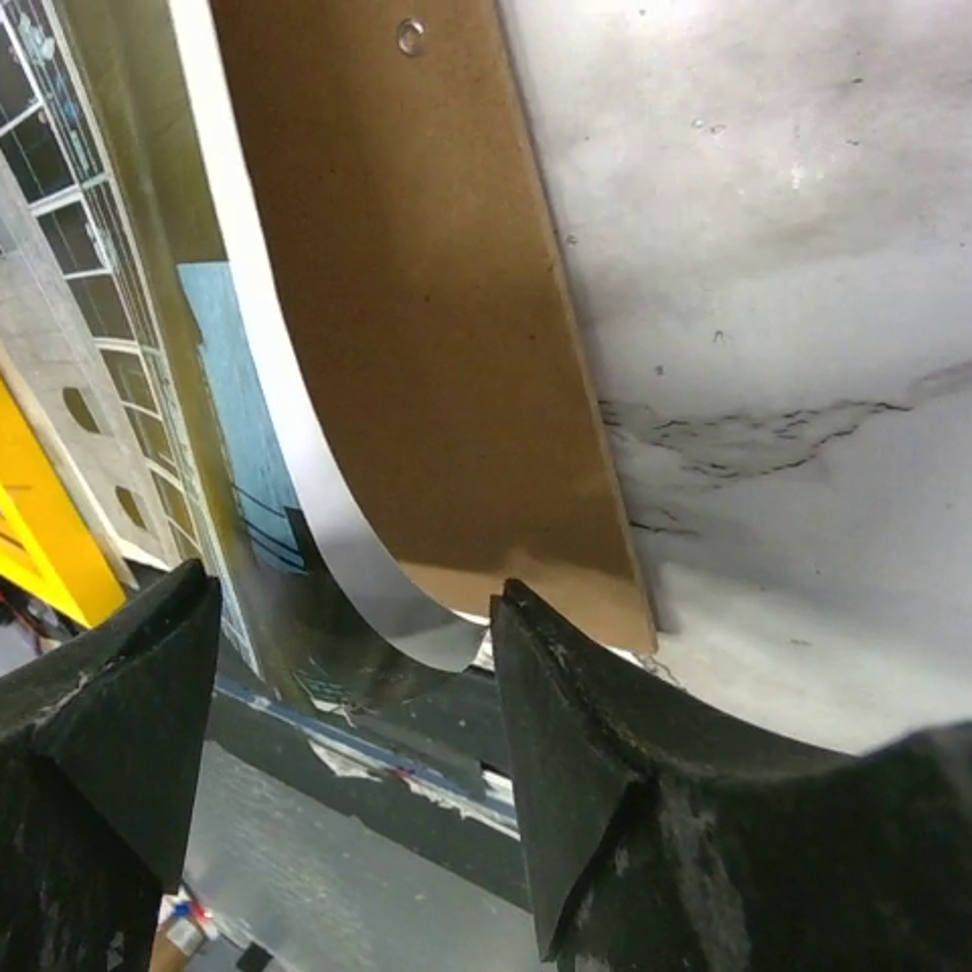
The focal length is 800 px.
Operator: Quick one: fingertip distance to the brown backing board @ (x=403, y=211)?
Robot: approx. 0.069 m
